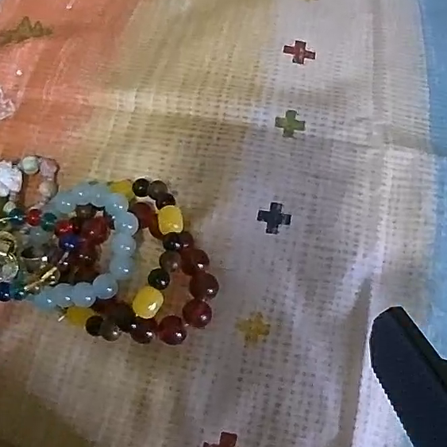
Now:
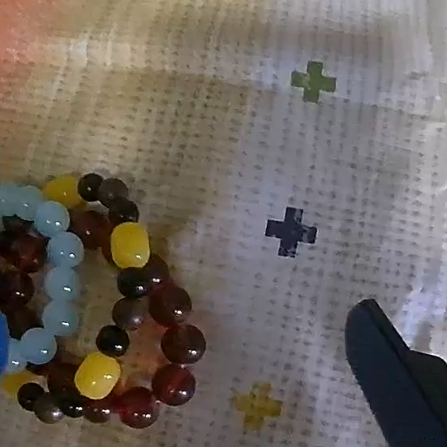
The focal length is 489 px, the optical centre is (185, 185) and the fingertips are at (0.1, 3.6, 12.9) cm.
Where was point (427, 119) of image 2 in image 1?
[367, 147]
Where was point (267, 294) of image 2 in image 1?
[259, 256]
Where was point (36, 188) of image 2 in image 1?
[104, 186]
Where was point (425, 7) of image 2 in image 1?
[372, 72]
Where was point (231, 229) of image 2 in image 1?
[235, 216]
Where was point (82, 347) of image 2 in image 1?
[136, 285]
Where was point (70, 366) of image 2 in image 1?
[126, 300]
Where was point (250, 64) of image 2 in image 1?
[248, 112]
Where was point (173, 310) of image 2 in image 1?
[197, 264]
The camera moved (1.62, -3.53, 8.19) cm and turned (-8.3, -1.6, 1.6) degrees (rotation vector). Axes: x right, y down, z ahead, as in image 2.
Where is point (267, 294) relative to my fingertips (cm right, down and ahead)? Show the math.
In image 1: (259, 256)
Lens distortion: small
Corrected for the turn = (259, 256) rotated by (8.3, 1.6, -1.6) degrees = (273, 183)
Parallax in y = 183 - 294 = -111 px
Pixels from centre = 183 - 185 = -2 px
Depth = (focal length * move down - pixels from centre * move ahead) / parallax = (489 * (-3.53) - (-2) * 8.19) / (-111) = (-1726.17 - (-16.38)) / (-111) = -1709.79 / (-111) = 15.4 cm
Right of the camera = (x - centre x) * depth / focal length = (267 - 185) * 15.4 / 489 = 2.6 cm
Down from the camera = (y - centre y) * depth / focal length = (294 - 185) * 15.4 / 489 = 3.4 cm
From the fingertips = (right, down, depth) - fingertips = (2.6, 3.4, 15.4) - (0.1, 3.6, 12.9) = (2.5, -0.2, 2.5) cm
Would closing now pinch that exact spot? no
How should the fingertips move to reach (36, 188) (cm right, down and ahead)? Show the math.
In image 1: (104, 186)
Lens distortion: small
Corrected for the turn = (104, 186) rotated by (8.3, 1.6, -1.6) degrees = (116, 117)
Parallax in x = 116 - 36 = 80 px
Pixels from centre = 116 - 185 = -69 px
Depth = (focal length * move right - pixels from centre * move ahead) / parallax = (489 * 1.62 - (-69) * 8.19) / 80 = (792.18 - (-565.11)) / 80 = 1357.29 / 80 = 17.0 cm
Right of the camera = (x - centre x) * depth / focal length = (36 - 185) * 17.0 / 489 = -5.2 cm
Down from the camera = (y - centre y) * depth / focal length = (188 - 185) * 17.0 / 489 = 0.1 cm
From the fingertips = (right, down, depth) - fingertips = (-5.2, 0.1, 17.0) - (0.1, 3.6, 12.9) = (-5.3, -3.5, 4.1) cm
Would closing now pinch that exact spot? no
